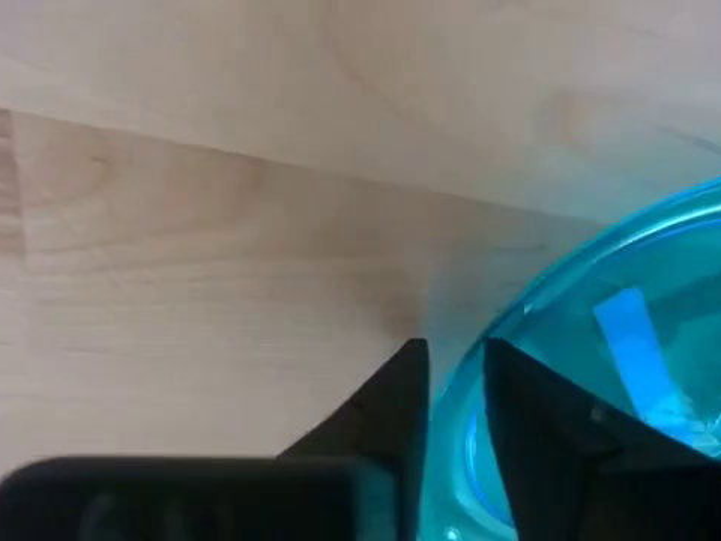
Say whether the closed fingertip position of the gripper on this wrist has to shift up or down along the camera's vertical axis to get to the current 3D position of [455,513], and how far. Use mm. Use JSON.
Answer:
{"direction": "down", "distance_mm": 50}

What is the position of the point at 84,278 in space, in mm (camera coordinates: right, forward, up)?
(-53, 98, -2)

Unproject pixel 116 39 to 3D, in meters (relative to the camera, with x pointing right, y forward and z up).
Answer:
(-0.038, 0.079, 0.036)

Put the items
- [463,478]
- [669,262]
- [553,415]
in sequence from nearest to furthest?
[553,415], [669,262], [463,478]

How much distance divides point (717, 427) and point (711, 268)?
0.055 metres

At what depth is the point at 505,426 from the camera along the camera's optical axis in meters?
0.086

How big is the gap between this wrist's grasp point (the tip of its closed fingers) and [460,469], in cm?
4.2

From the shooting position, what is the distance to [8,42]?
78 millimetres

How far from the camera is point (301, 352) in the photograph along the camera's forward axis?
0.112 metres

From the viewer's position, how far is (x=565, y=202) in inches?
3.94

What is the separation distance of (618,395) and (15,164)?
0.141 m

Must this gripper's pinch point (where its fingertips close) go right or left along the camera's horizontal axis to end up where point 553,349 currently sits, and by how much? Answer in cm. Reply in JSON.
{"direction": "right", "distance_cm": 2.7}

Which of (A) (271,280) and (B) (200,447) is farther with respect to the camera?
(B) (200,447)

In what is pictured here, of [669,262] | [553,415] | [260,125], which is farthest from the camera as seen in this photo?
[669,262]

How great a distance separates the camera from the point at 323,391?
11.9cm

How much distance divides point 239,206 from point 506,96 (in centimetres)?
5.4

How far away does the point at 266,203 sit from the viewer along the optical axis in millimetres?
94

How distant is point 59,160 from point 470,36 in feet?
0.242

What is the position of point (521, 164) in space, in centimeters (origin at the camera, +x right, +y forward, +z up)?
(3.3, 9.5, 2.1)

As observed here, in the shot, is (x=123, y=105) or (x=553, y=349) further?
(x=553, y=349)

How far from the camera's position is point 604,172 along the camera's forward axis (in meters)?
0.097

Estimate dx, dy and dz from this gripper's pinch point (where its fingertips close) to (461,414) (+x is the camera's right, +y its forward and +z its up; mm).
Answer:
(5, 14, -17)

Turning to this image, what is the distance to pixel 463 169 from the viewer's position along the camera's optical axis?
0.095m

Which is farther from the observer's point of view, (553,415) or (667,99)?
(667,99)

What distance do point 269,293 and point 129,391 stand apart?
1.58 inches

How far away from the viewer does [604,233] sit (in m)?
0.104

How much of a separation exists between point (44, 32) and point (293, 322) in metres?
0.065
